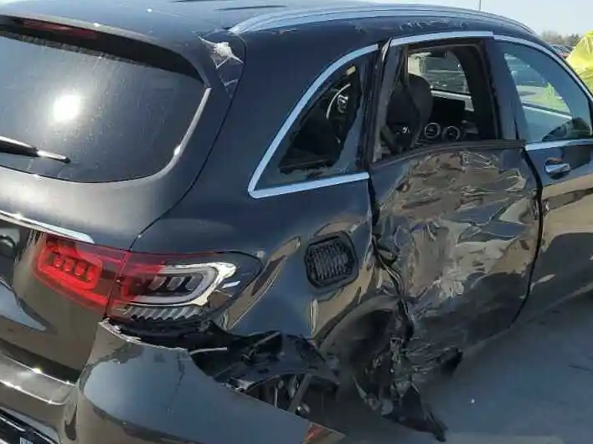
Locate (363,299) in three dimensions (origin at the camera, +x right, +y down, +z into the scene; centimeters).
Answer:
(23, 27, 307)

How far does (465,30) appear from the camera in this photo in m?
3.90

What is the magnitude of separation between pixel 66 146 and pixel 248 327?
773mm

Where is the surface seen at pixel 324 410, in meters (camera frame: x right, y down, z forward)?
(0.10, 0.71, 3.22)

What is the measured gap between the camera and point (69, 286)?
2.42 meters

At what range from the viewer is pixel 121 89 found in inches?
106

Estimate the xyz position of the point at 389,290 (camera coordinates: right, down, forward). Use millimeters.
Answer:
(342, 255, 3225)

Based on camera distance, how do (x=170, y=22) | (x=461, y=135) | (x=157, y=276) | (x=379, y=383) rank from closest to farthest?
1. (x=157, y=276)
2. (x=170, y=22)
3. (x=379, y=383)
4. (x=461, y=135)

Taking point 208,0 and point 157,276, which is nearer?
point 157,276

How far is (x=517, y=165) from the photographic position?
13.3ft

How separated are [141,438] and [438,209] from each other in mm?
1742

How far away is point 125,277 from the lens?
2351 millimetres

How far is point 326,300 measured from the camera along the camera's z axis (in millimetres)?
2852

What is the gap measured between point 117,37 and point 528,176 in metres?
2.17

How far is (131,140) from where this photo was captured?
8.45 ft

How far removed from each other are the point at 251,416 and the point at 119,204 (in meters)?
0.70

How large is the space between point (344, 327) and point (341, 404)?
2.20 feet

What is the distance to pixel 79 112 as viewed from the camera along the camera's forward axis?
8.83ft

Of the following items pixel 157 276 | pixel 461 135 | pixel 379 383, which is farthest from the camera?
pixel 461 135

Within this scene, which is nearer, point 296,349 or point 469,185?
point 296,349

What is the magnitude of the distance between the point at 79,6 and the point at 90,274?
1.14m

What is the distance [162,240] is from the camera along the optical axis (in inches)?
93.6

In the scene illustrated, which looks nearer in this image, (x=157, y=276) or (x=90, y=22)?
(x=157, y=276)
